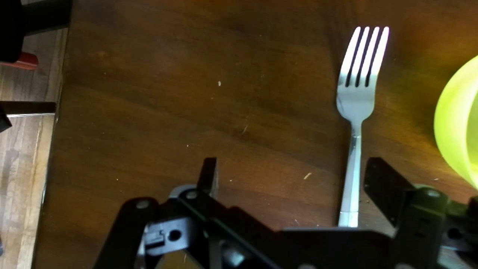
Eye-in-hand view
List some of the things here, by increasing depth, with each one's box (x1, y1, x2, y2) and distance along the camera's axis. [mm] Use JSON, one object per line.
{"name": "yellow-green bowl", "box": [434, 56, 478, 189], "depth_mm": 166}
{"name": "silver metal fork", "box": [336, 27, 389, 227], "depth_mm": 196}

